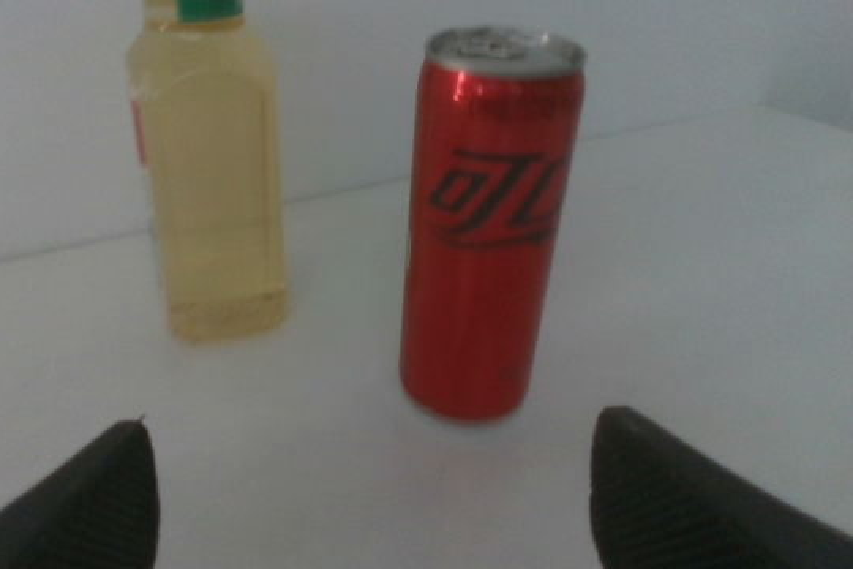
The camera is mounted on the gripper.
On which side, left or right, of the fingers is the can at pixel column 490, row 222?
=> Right.
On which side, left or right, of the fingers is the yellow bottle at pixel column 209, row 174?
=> Left.
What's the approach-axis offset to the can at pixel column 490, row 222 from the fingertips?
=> 0.14 m.
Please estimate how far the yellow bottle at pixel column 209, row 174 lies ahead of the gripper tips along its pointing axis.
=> 0.20 m.
